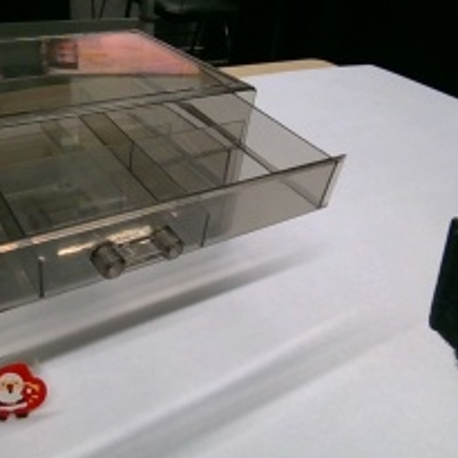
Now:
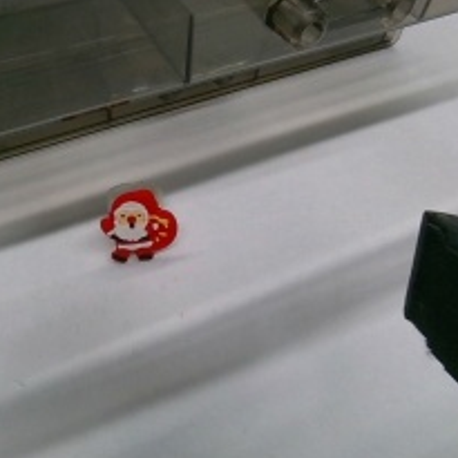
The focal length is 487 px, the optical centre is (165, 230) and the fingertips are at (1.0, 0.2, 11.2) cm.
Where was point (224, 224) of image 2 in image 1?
[86, 385]
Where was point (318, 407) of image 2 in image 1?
out of view
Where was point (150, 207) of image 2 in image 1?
[25, 376]
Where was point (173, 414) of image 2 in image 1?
out of view
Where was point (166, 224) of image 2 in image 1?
[37, 389]
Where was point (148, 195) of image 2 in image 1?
[23, 367]
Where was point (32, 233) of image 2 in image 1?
out of view
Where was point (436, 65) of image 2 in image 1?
[256, 251]
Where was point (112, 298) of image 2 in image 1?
out of view
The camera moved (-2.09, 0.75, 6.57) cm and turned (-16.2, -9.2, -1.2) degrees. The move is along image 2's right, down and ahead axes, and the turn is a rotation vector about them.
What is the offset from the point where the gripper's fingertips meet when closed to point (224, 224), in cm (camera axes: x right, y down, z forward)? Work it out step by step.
Same point in image 1: (86, 385)
Lens distortion: small
Without the rotation = (86, 385) rotated by (16.2, 9.2, 1.2) degrees = (166, 240)
Disparity in x = 166 - 224 = -58 px
Pixels from centre = 166 - 165 = 1 px
Depth = (focal length * move right - pixels from centre * move ahead) / disparity = (487 * (-2.09) - 1 * 6.57) / (-58) = (-1017.83 - 6.57) / (-58) = -1024.4 / (-58) = 17.7 cm
Right of the camera = (x - centre x) * depth / focal length = (224 - 165) * 17.7 / 487 = 2.1 cm
Down from the camera = (y - centre y) * depth / focal length = (224 - 230) * 17.7 / 487 = -0.2 cm
Offset = (right, down, depth) - fingertips = (2.1, -0.2, 17.7) - (1.0, 0.2, 11.2) = (1.1, -0.4, 6.5) cm
Between the fingers? no
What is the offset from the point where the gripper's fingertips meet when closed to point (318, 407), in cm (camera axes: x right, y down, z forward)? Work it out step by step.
Same point in image 1: out of view, so can't triangulate
Estimated depth: about 13.6 cm
Right of the camera = (x - centre x) * depth / focal length = (318 - 165) * 13.6 / 487 = 4.3 cm
Down from the camera = (y - centre y) * depth / focal length = (407 - 230) * 13.6 / 487 = 4.9 cm
Offset = (right, down, depth) - fingertips = (4.3, 4.9, 13.6) - (1.0, 0.2, 11.2) = (3.3, 4.7, 2.4) cm
Between the fingers? no
